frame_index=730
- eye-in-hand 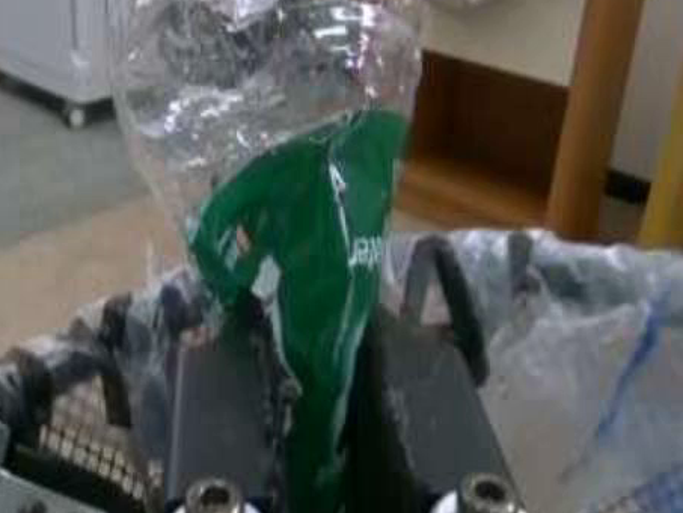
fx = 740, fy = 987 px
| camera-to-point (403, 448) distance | 4.0 in |
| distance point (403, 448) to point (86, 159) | 70.9 in |
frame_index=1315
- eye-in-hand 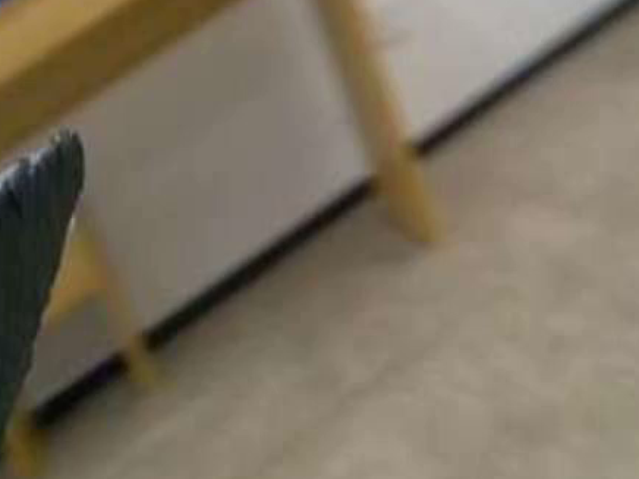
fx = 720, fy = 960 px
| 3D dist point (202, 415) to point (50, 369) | 22.9 in |
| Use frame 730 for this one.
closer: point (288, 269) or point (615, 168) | Point (288, 269) |
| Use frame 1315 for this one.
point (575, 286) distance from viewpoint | 50.9 in |
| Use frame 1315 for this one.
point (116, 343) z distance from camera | 78.1 in |
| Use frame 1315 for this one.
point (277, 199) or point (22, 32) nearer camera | Point (22, 32) |
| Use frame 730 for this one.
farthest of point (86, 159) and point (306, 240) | Point (86, 159) |
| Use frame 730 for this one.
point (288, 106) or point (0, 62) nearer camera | Point (288, 106) |
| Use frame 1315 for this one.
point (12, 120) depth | 69.9 in |
